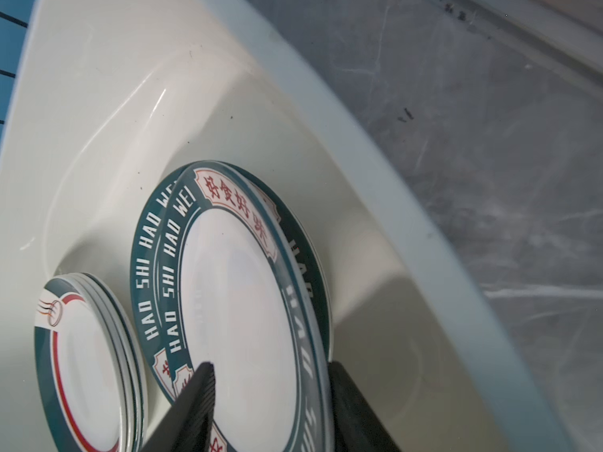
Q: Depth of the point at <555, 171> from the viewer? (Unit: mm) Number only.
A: 121
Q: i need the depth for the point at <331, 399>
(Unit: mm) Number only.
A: 86
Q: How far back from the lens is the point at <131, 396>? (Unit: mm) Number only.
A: 216
